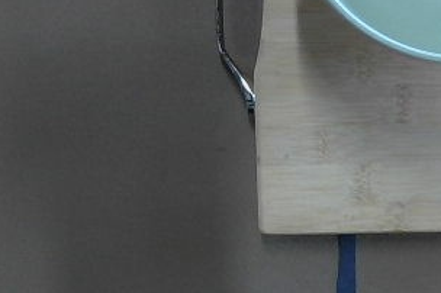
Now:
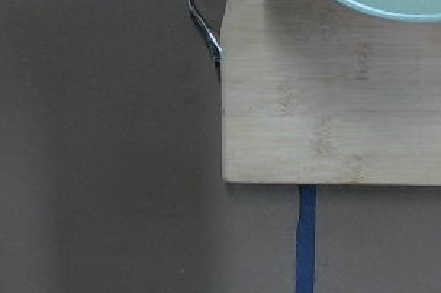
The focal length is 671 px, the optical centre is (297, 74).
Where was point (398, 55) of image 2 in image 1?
[438, 97]
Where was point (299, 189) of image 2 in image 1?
[338, 239]
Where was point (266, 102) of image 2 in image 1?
[303, 149]
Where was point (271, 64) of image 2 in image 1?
[308, 109]
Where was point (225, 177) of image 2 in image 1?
[262, 229]
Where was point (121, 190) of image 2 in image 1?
[151, 246]
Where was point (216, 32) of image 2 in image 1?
[249, 78]
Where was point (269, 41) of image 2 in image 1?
[304, 85]
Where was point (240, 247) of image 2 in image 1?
out of view
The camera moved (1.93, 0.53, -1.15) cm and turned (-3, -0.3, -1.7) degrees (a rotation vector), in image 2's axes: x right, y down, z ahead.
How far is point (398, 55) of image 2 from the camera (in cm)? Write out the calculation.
Same point in image 1: (438, 97)
Lens distortion: small
Without the rotation = (438, 97) rotated by (3, 0.3, 1.7) degrees = (441, 66)
Parallax in x = 441 - 398 = 43 px
Pixels from centre = 441 - 297 = 144 px
Depth = (focal length * move right - pixels from centre * move ahead) / parallax = (671 * 1.93 - 144 * (-1.15)) / 43 = (1295.03 - (-165.6)) / 43 = 1460.63 / 43 = 34.0 cm
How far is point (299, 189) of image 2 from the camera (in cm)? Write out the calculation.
Same point in image 1: (338, 239)
Lens distortion: small
Without the rotation = (338, 239) rotated by (3, 0.3, 1.7) degrees = (337, 203)
Parallax in x = 337 - 299 = 38 px
Pixels from centre = 337 - 297 = 40 px
Depth = (focal length * move right - pixels from centre * move ahead) / parallax = (671 * 1.93 - 40 * (-1.15)) / 38 = (1295.03 - (-46)) / 38 = 1341.03 / 38 = 35.3 cm
